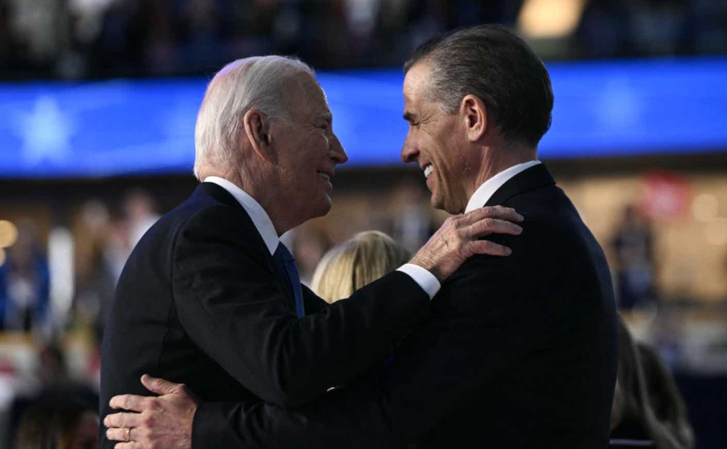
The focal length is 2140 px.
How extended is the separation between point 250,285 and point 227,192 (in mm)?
467

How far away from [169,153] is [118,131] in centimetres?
67

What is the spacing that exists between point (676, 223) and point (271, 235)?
23.2 m

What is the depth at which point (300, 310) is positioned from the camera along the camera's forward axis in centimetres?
483

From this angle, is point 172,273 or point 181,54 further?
point 181,54

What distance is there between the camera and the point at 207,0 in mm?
25203

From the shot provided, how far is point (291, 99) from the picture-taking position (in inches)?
189

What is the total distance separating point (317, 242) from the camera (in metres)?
19.8

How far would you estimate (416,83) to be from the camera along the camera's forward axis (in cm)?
478

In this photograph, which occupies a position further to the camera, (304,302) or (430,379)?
(304,302)

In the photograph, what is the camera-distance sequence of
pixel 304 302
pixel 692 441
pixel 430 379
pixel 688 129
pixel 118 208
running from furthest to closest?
1. pixel 118 208
2. pixel 688 129
3. pixel 692 441
4. pixel 304 302
5. pixel 430 379

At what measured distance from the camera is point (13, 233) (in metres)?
28.7

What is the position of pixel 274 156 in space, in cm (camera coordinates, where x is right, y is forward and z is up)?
(-20, 477, 15)

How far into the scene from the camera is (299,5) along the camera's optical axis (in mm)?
25094

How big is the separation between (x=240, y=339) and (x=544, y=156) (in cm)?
2077

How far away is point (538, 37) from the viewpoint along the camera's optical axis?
78.9ft

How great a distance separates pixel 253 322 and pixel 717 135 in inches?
778

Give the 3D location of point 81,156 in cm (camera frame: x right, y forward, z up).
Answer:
(-337, 2555, 81)

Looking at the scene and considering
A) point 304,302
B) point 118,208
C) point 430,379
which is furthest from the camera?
point 118,208

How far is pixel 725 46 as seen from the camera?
22.9 metres

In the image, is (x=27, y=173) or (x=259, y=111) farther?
(x=27, y=173)

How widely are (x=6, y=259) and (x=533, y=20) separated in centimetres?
713

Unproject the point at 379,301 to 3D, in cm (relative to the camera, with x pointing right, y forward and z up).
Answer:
(3, 414, -15)
